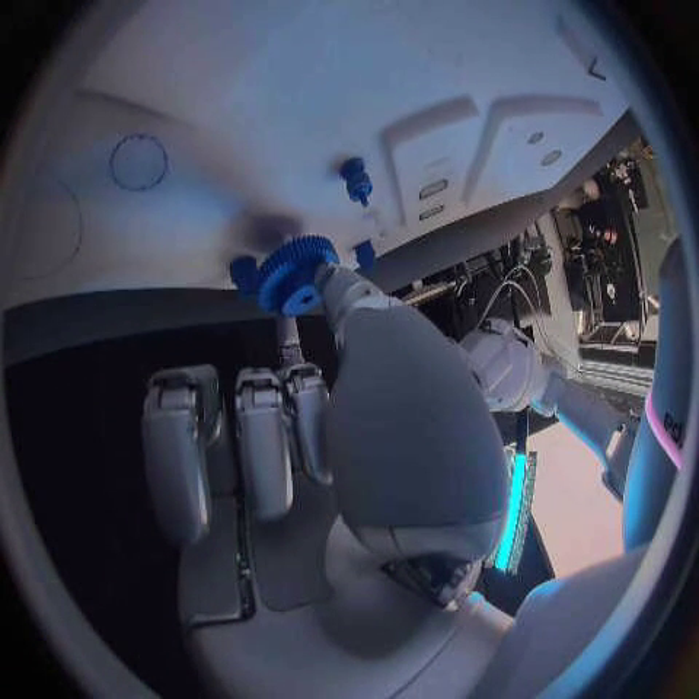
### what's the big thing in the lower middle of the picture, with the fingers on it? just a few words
a robot hand

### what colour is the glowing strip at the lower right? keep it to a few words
bright cyan

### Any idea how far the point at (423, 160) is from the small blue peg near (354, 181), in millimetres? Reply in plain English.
The actual distance between the point at (423, 160) and the small blue peg near (354, 181) is close to 44 mm.

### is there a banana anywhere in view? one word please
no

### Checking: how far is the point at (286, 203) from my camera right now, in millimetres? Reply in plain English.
From the viewpoint of this photo, the point at (286, 203) is 101 mm away.

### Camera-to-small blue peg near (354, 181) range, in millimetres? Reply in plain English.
The picture puts the small blue peg near (354, 181) at a depth of 90 mm.

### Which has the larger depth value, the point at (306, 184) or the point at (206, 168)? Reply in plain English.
Ranking the point at (306, 184) and the point at (206, 168) by depth, the farther comes out as the point at (306, 184).

